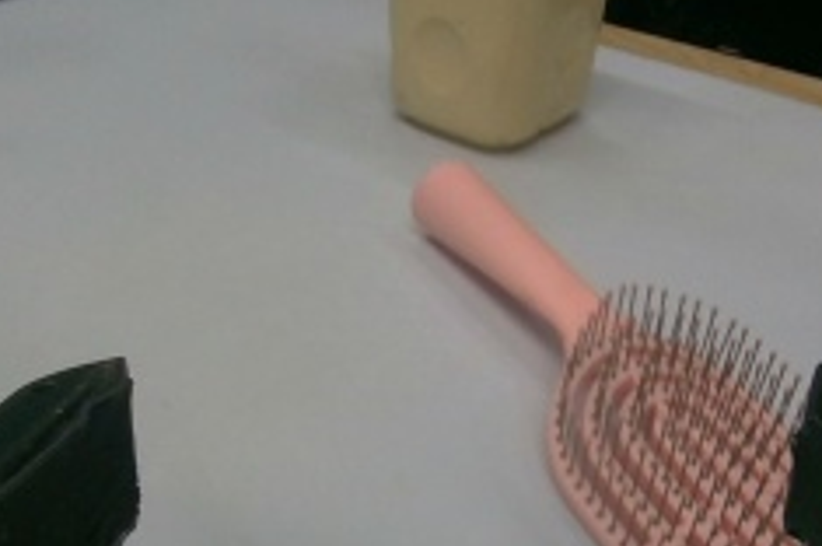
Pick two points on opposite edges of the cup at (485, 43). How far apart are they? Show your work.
Physical size ≈ 9.4 cm
Edge pixels: (393, 43), (596, 43)
Size in pixels = 596 - 393 = 203 px
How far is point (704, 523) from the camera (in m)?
0.19
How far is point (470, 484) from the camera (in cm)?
21.1
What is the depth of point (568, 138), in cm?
37.1
